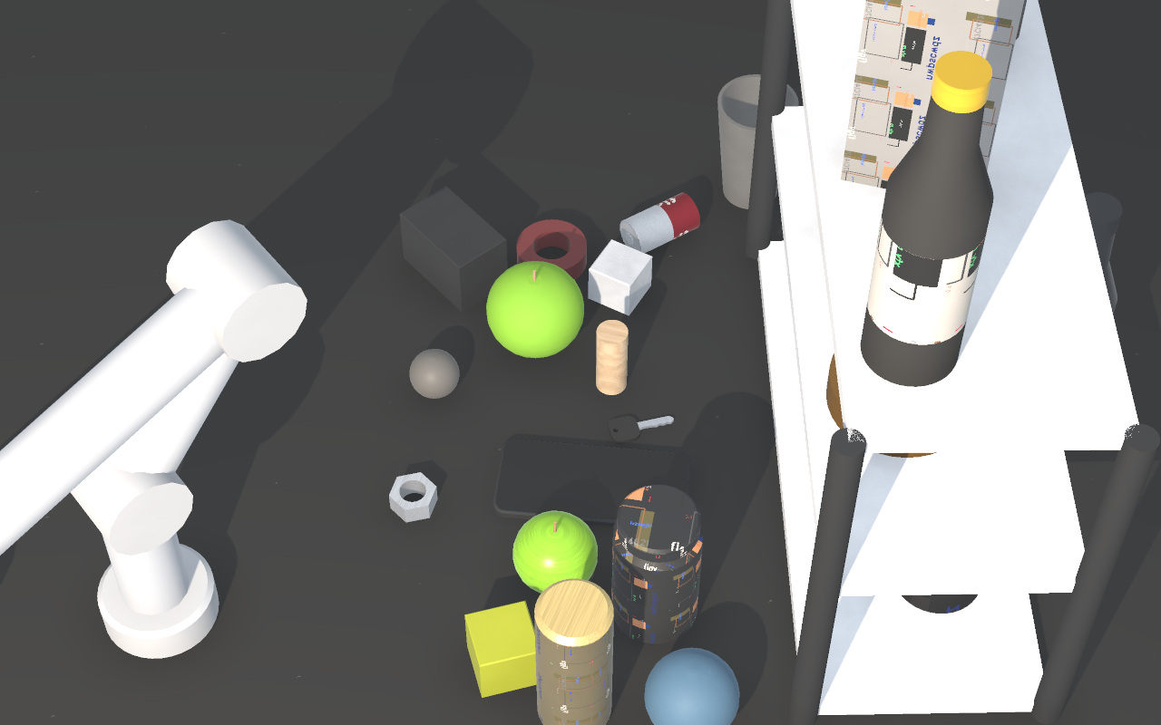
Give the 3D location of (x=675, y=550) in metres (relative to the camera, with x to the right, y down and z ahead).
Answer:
(0.065, 0.129, 1.419)

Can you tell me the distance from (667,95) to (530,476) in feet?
1.474

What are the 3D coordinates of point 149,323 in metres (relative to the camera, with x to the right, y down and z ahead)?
(-0.277, -0.025, 1.323)

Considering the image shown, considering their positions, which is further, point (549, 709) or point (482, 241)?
point (482, 241)

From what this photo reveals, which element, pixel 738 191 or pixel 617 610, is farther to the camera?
pixel 738 191

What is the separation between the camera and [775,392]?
5.396ft

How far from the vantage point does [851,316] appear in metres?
1.283

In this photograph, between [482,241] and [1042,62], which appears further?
[482,241]

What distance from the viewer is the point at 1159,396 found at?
1.657m

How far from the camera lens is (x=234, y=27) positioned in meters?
1.934

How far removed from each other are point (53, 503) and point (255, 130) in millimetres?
619

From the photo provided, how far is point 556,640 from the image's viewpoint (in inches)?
53.59

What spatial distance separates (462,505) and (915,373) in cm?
46.9

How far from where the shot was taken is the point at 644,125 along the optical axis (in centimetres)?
185.2

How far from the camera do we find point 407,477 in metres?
1.585

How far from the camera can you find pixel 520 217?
5.844 feet

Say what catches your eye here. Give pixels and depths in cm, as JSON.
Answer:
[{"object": "key", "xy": [633, 428], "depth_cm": 163.2}]

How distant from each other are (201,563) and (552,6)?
0.701 metres
